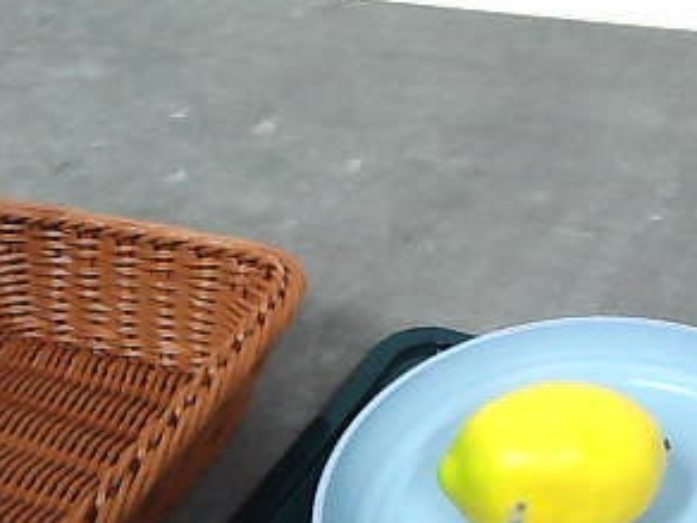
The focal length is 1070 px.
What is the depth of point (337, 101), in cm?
68.2
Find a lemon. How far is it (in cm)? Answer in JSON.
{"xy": [566, 454], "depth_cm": 34.5}
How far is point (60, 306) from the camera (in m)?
0.48
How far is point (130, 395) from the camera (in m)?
0.46
